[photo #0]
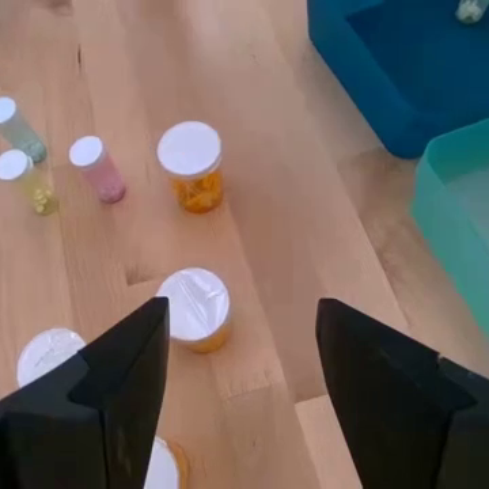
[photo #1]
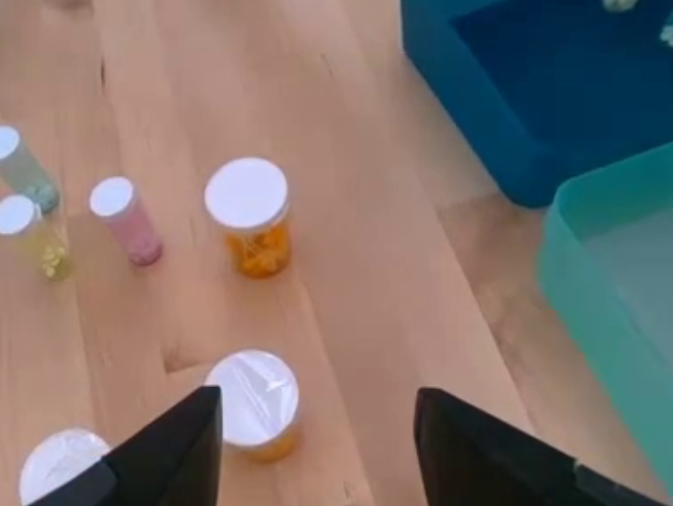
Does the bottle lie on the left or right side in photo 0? Left
